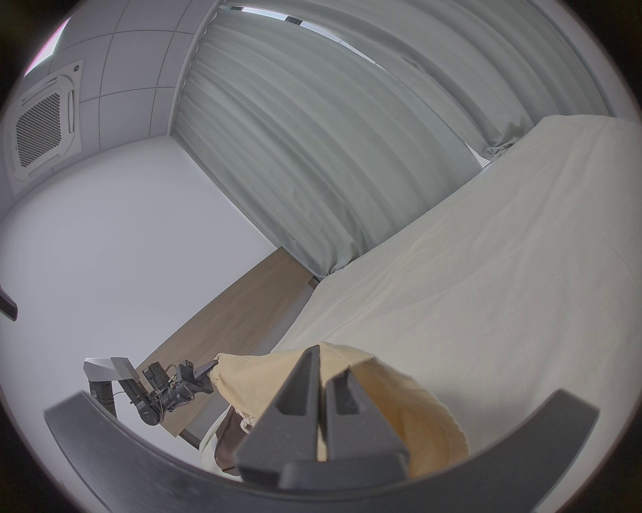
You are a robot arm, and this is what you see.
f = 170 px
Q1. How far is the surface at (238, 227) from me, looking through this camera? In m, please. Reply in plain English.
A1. 1.45 metres from the camera.

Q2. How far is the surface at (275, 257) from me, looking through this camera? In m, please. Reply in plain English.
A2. 1.42 metres from the camera.

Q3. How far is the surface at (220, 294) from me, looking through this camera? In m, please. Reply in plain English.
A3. 1.03 metres from the camera.

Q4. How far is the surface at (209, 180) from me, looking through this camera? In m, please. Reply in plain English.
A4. 1.49 metres from the camera.

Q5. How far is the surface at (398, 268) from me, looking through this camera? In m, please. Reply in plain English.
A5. 0.66 metres from the camera.

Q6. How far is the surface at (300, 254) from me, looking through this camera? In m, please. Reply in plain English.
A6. 1.49 metres from the camera.

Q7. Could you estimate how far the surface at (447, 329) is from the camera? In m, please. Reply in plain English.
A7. Approximately 0.28 metres.

